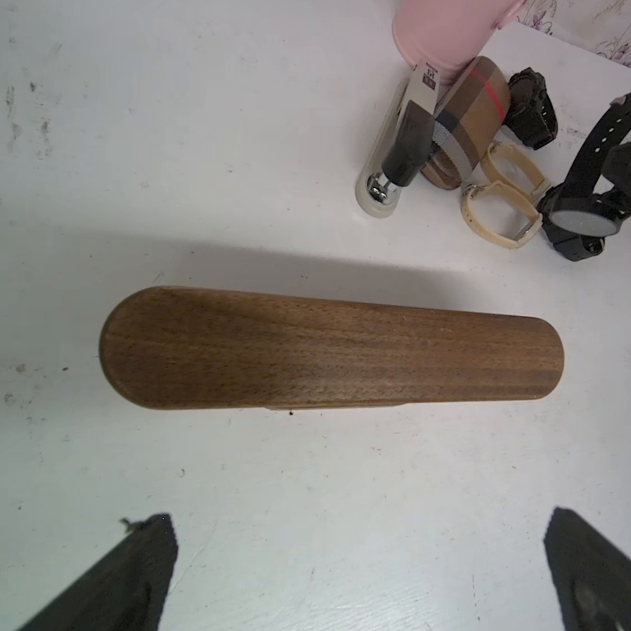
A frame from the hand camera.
Q1. Is it true that advancing the gripper 70 cm would make its fingertips overshoot the plaid case seen at x=473, y=107?
A) Yes
B) No
A1. A) Yes

Q2. left or right: the black round-faced watch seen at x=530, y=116 position relative to gripper in the image?
A) right
B) left
A2. A) right

Q3. Please say which way the plaid case seen at x=473, y=107 must be moved horizontally for it to be centred in this photo.
A) left
B) right
A3. A) left

Q4. Would the fingertips stop short of being level with the black round-faced watch if the gripper moved 20 cm the way it points?
A) No
B) Yes
A4. B) Yes

